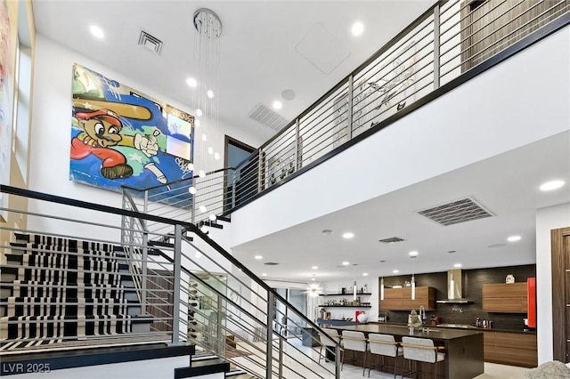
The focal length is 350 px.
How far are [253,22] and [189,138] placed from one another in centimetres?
322

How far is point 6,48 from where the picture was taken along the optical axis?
13.1 ft

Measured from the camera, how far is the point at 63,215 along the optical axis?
5.89 meters

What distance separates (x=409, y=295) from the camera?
40.5ft

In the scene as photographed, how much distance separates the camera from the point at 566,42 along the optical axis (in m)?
2.46

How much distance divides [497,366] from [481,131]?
880 cm

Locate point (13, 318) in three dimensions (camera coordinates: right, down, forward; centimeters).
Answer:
(-214, 101, 278)

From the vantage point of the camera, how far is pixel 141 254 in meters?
4.86

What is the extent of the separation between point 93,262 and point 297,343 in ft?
38.9

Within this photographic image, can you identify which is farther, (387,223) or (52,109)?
(52,109)

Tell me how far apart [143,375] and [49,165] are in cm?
492

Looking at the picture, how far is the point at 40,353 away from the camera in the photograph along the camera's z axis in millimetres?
2129

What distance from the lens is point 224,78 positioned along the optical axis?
7652mm

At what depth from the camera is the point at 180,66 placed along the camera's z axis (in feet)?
23.7

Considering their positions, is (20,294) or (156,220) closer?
(156,220)

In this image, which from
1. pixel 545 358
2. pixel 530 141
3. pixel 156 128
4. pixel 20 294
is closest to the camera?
pixel 530 141

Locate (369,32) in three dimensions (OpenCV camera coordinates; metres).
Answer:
(1.52, -2.85, 6.39)

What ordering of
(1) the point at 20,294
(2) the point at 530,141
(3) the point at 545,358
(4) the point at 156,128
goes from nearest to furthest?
(2) the point at 530,141, (1) the point at 20,294, (3) the point at 545,358, (4) the point at 156,128

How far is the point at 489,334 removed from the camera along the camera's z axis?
9.87m

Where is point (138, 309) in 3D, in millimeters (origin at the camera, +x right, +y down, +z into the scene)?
(-1633, 1335, 3938)

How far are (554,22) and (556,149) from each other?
3.01 ft

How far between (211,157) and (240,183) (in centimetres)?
100

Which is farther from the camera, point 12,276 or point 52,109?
point 52,109
